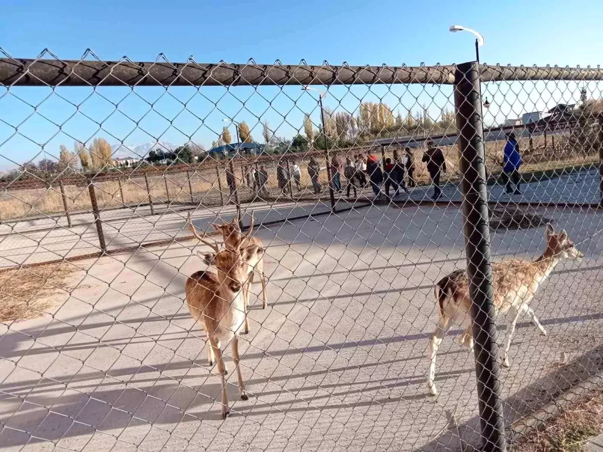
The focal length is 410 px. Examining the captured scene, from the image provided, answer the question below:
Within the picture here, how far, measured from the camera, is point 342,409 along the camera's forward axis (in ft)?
10.4

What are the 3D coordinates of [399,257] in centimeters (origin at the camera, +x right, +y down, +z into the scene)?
(171, 55, 713)

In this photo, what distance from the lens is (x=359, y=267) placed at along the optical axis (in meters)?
6.99

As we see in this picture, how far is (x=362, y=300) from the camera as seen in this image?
5434mm

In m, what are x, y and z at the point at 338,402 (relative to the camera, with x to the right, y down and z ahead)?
(0.30, 1.40, 3.25)

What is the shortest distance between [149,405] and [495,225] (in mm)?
7500

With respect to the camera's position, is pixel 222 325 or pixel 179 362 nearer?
pixel 222 325

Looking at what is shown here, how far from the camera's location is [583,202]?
9.51 m

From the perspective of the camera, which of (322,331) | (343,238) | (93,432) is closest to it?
(93,432)

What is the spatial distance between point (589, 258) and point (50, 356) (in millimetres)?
7118

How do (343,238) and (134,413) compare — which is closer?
(134,413)

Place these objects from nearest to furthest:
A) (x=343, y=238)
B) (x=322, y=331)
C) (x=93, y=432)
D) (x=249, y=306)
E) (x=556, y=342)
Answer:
(x=93, y=432)
(x=556, y=342)
(x=322, y=331)
(x=249, y=306)
(x=343, y=238)

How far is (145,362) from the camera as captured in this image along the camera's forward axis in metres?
4.29

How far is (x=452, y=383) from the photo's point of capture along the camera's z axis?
11.1 ft

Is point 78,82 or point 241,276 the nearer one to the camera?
point 78,82

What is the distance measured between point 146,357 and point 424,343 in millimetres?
2836

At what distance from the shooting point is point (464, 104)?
2.27m

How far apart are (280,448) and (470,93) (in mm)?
2586

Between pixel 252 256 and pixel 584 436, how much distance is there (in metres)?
2.68

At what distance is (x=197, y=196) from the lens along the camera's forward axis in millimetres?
21094

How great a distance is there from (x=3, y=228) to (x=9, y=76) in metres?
19.4

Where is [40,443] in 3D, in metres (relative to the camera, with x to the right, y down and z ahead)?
(-1.98, 1.65, 3.11)

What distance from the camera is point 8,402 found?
374 cm
